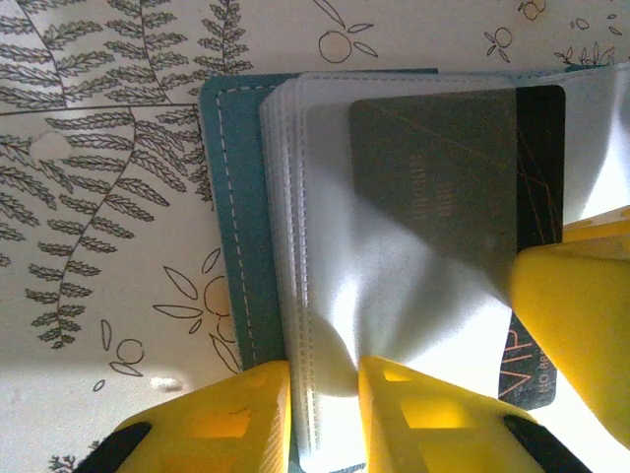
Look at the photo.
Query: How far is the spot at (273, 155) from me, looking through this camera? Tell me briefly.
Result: The spot at (273, 155) sits 82mm from the camera.
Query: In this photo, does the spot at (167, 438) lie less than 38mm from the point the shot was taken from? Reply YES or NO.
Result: NO
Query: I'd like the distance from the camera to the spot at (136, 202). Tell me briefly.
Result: The depth of the spot at (136, 202) is 85mm.
